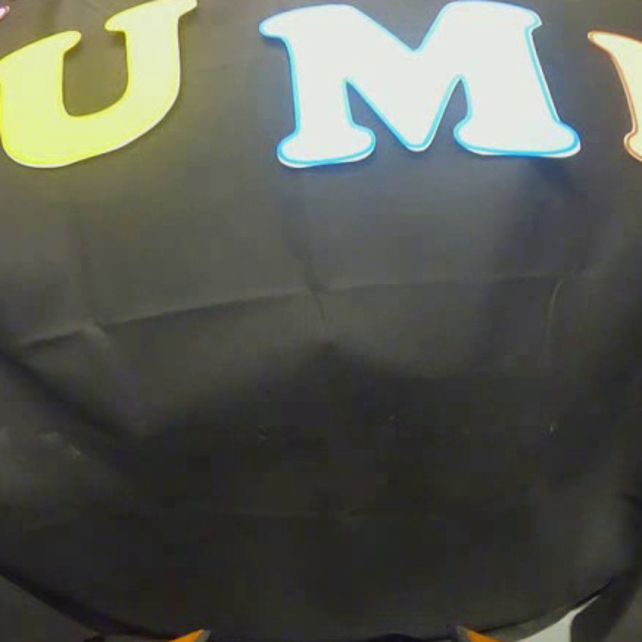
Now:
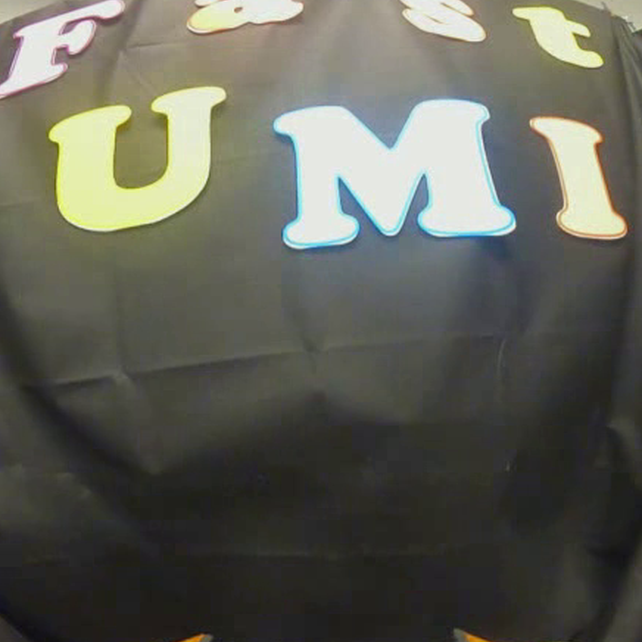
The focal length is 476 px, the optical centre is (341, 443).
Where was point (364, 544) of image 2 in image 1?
[382, 506]
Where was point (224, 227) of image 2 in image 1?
[202, 148]
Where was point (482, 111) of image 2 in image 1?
[530, 16]
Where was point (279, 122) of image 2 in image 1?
[266, 25]
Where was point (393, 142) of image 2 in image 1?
[418, 43]
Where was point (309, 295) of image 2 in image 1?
[315, 225]
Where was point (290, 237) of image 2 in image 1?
[287, 155]
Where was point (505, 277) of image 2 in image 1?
[563, 208]
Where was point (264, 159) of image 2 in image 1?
[249, 67]
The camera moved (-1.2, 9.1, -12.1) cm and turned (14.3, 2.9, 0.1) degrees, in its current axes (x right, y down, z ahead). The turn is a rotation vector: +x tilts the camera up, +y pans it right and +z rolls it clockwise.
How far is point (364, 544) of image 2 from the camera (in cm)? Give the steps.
In image 1: (382, 506)
Lens distortion: too large to triangulate
Estimated depth ≈ 80.6 cm
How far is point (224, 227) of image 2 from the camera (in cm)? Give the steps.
In image 1: (202, 148)
Lens distortion: too large to triangulate
Estimated depth ≈ 64.8 cm
